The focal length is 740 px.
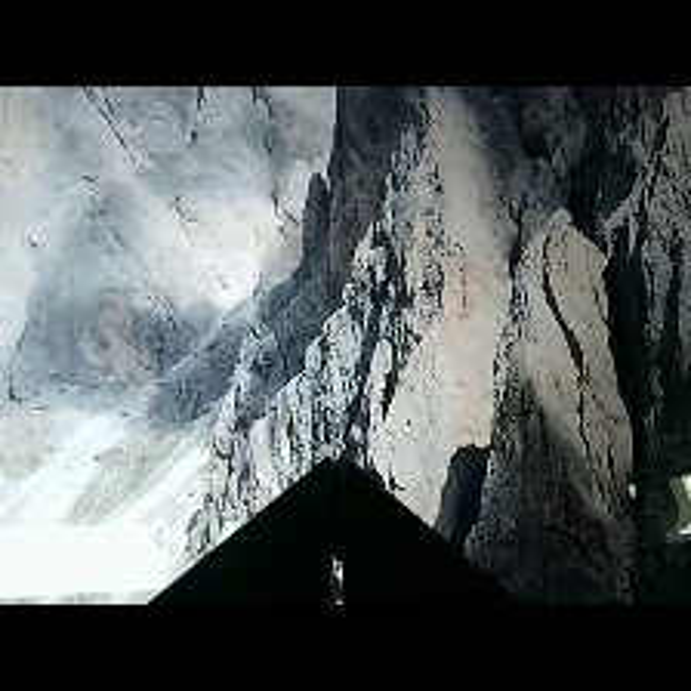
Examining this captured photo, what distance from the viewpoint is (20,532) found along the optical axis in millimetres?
447

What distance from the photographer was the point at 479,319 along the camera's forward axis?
0.519 metres

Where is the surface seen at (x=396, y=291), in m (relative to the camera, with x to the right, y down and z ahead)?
(0.050, -0.047, 0.509)

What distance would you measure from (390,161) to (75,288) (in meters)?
0.229

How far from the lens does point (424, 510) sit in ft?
1.615

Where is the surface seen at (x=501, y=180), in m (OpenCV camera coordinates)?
(0.128, -0.129, 0.534)

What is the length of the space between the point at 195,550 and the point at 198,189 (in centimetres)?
23.5

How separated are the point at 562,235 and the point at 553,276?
1.23 inches

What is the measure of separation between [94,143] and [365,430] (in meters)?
0.259

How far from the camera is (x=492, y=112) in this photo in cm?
53.8

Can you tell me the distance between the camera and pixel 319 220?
0.504 metres

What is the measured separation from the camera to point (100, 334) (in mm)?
468

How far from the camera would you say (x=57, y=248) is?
470 mm

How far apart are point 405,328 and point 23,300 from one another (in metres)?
0.248

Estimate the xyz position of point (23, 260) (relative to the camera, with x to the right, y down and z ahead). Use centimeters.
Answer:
(-18.9, -6.2, 46.5)

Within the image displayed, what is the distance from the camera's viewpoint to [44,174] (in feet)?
1.555

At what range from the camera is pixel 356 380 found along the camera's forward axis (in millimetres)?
496

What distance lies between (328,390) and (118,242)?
0.546 ft
